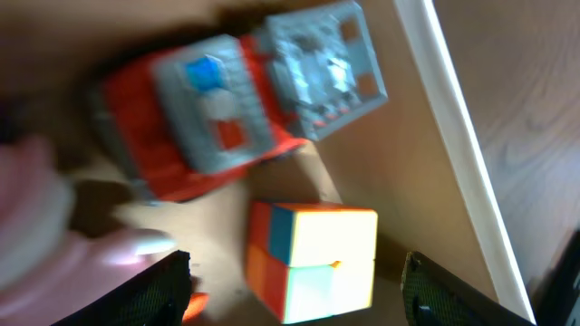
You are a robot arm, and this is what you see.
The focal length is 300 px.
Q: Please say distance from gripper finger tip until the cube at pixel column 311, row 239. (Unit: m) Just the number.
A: 0.040
